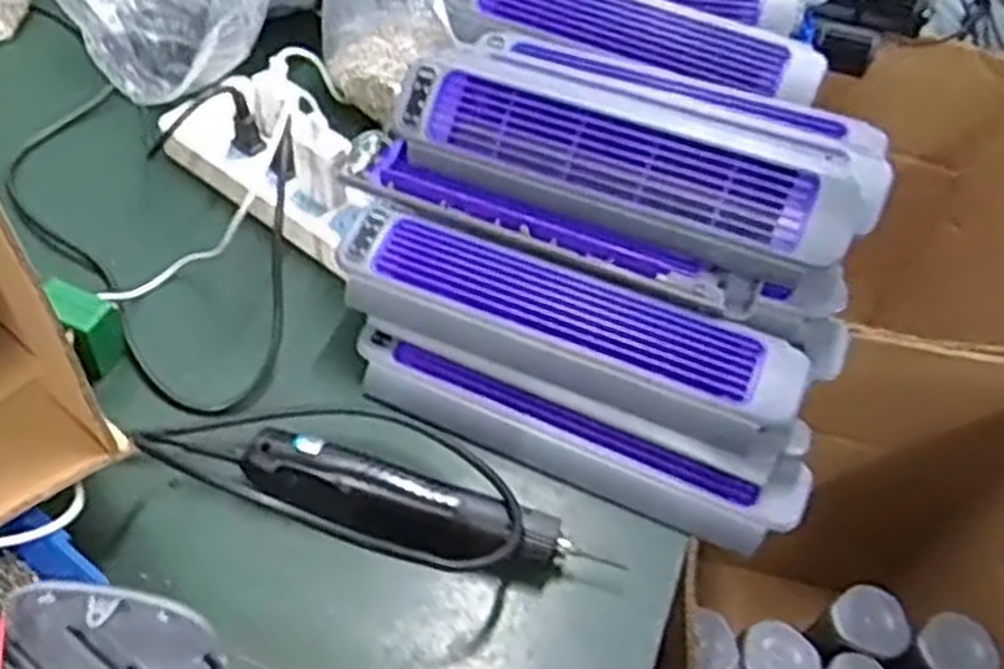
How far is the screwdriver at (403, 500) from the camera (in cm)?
58.7
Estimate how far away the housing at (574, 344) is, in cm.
63.2
